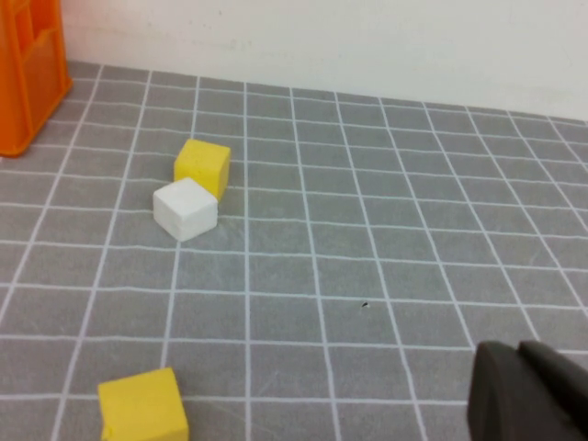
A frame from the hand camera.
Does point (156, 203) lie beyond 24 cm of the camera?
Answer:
yes
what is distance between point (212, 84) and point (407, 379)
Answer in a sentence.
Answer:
The straight-line distance between point (212, 84) and point (407, 379) is 38.4 cm.
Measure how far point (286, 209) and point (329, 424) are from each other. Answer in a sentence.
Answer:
The distance from point (286, 209) to point (329, 424) is 19.1 cm.
